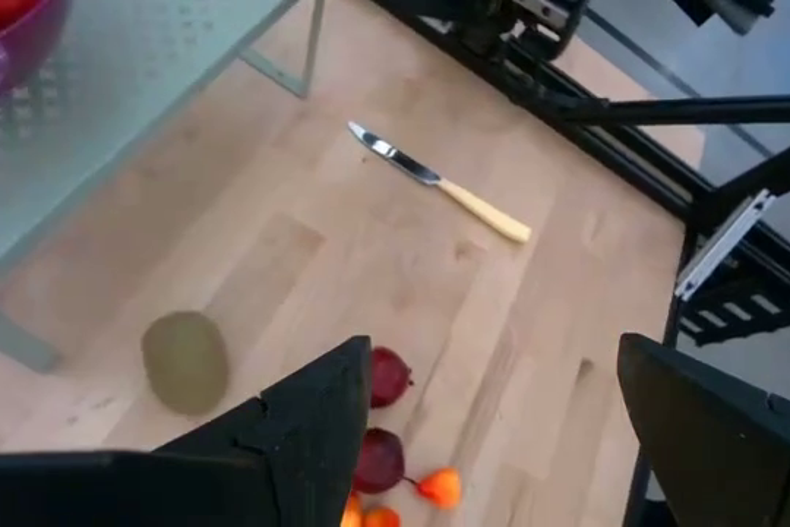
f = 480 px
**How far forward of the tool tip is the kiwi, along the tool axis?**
17.9 cm along the approach axis.

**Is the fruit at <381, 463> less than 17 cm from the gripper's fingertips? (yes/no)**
No

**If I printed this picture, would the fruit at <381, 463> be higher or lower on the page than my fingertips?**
The fruit at <381, 463> is lower in the picture.

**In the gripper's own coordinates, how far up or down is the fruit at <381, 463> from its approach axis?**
It's 19.1 cm down.

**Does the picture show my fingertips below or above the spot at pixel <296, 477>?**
In the picture, the fingertips are above the spot at pixel <296, 477>.

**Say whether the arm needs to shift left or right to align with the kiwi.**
Left for the kiwi.

